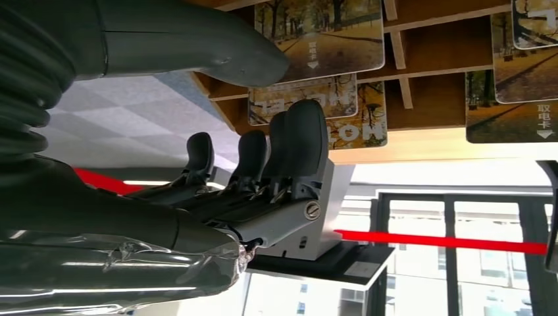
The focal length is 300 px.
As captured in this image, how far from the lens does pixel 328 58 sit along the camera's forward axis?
0.128 meters

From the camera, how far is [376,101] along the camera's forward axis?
5.96 inches

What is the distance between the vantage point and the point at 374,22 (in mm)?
119

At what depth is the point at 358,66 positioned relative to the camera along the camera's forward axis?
12.2 cm

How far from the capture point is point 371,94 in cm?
15.3

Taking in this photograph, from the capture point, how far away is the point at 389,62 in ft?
0.454
